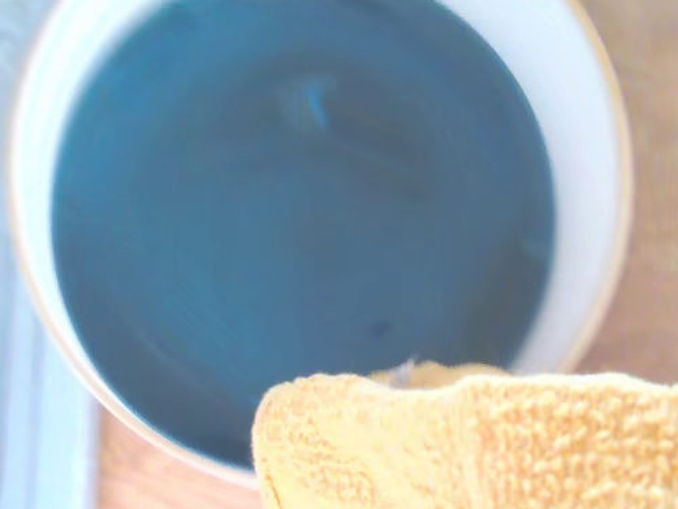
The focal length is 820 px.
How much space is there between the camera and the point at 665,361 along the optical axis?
0.357 meters

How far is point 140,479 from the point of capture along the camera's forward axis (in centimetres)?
36.8

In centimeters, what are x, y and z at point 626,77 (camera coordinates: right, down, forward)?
(12.6, -7.8, 36.0)

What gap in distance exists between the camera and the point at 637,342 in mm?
358

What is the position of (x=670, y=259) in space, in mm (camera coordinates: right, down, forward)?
(144, 2, 358)

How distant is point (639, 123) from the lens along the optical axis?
0.360m

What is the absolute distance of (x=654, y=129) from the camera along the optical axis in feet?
1.179

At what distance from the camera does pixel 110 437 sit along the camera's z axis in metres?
0.370

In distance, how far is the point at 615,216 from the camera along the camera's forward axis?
33.9 cm

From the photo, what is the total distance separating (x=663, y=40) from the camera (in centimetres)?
36.0

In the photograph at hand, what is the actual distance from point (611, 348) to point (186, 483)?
0.644 feet

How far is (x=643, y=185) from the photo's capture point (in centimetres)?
35.9

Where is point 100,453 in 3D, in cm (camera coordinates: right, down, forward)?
(-10.7, 8.9, 37.1)

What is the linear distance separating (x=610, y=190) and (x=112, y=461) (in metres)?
0.246
